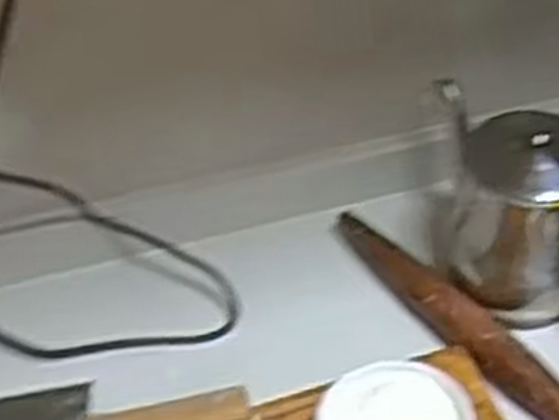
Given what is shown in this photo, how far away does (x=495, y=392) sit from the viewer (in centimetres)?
82.3

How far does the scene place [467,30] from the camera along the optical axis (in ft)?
3.852

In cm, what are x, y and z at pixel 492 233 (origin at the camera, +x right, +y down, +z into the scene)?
(16.0, 1.8, 85.7)

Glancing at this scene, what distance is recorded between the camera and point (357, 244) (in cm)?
95.1

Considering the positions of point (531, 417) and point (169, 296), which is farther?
point (169, 296)

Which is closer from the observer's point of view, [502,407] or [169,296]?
[502,407]

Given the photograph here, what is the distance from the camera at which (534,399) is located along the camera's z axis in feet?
2.667

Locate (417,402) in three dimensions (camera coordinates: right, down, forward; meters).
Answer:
(0.090, 0.125, 0.749)

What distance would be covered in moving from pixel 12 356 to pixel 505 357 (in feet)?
1.205

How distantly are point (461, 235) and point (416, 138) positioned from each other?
6.47 inches

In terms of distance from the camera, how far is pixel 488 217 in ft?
2.815

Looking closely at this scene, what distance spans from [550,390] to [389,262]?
0.586ft

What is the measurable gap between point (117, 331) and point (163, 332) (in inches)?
1.43

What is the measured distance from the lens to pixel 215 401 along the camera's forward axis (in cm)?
81.2

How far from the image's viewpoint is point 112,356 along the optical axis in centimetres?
88.5

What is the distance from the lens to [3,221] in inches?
35.67

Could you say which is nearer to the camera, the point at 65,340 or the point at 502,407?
the point at 502,407

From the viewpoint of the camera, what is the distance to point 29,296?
0.929 meters

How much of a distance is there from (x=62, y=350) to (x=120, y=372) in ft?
0.199

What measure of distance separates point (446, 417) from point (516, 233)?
7.02 inches

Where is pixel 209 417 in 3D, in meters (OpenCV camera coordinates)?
(-0.046, 0.142, 0.808)
